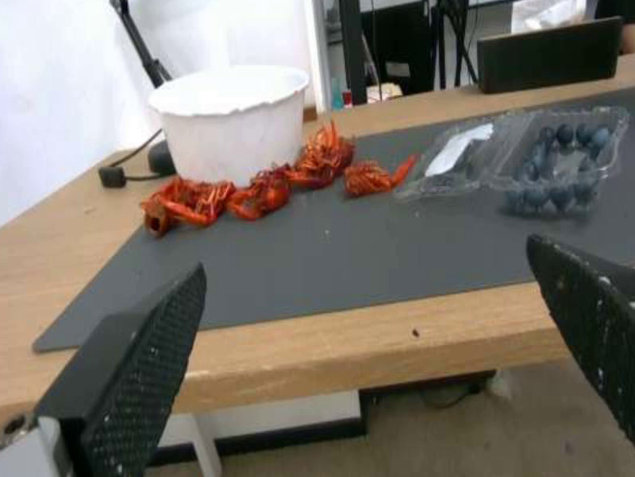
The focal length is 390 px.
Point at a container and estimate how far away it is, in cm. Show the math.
Location: (232, 119)
Edges: (162, 126), (301, 126)
Apparent size = 301 − 162 = 139 px
Real size ≈ 18.1 cm
Distance = focal length × real size ÷ apparent size = 390 × 18.1 ÷ 139 = 50.8 cm
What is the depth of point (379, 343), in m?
0.26
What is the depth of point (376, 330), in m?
0.27
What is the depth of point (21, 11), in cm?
79.7
